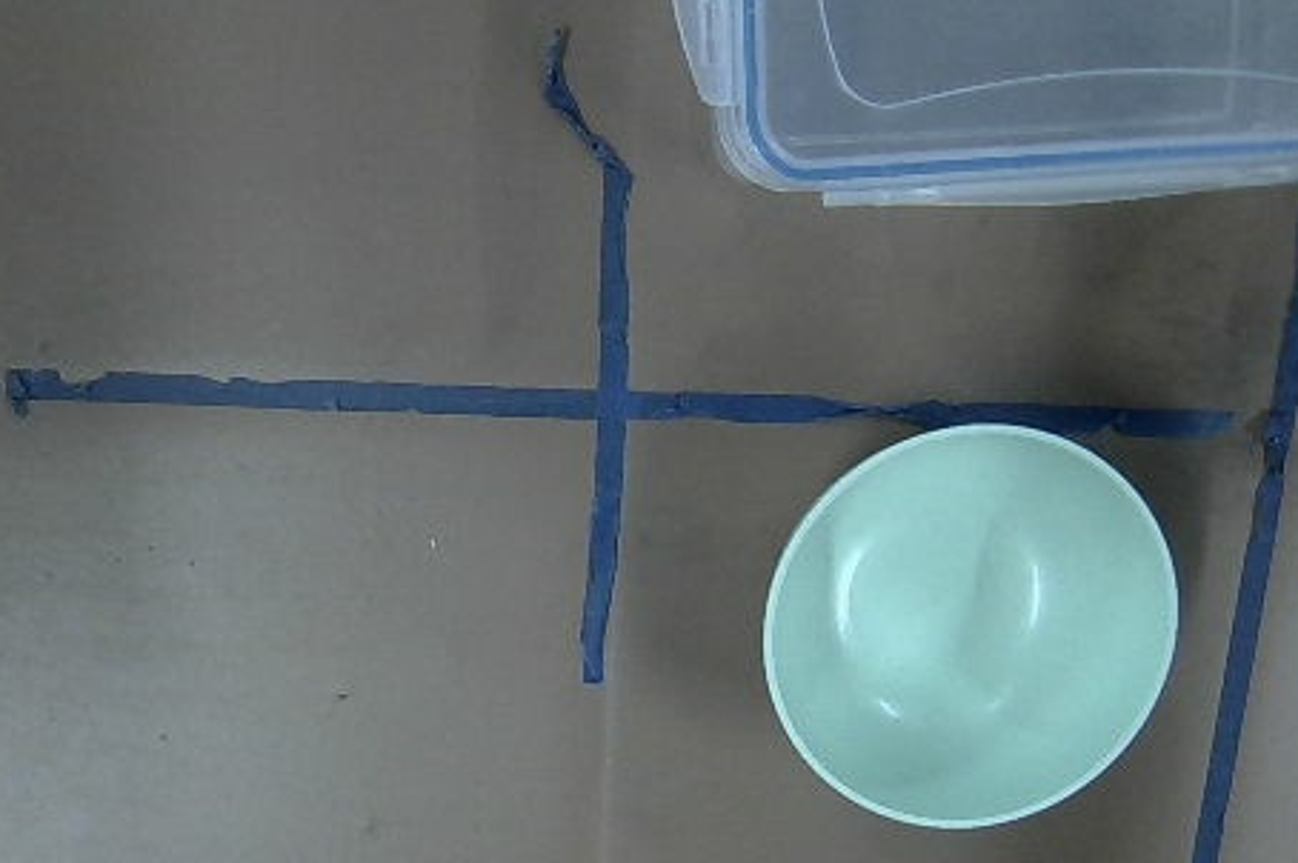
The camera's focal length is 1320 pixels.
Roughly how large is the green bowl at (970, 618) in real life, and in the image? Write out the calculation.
True size ≈ 13.4 cm
Edges: (764, 627), (1176, 627)
Size in the image = 1176 - 764 = 412 px
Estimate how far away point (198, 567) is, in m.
0.469
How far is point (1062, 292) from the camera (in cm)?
45.6
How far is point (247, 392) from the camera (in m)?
0.455
